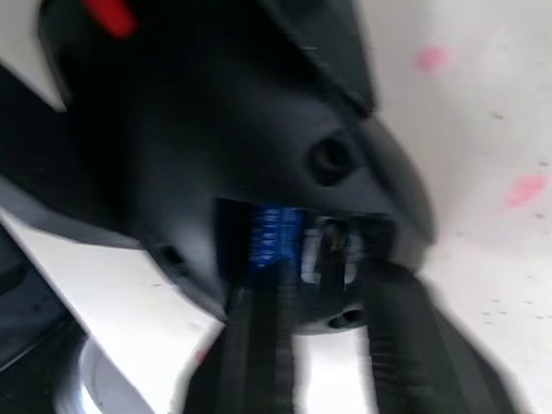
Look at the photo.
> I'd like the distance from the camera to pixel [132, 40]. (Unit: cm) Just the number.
9
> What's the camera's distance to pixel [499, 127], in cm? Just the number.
10
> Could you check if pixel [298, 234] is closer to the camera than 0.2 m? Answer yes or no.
Yes
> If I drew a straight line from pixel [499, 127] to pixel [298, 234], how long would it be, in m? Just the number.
0.05
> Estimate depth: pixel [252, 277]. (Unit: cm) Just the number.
10
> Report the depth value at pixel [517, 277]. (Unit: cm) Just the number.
11
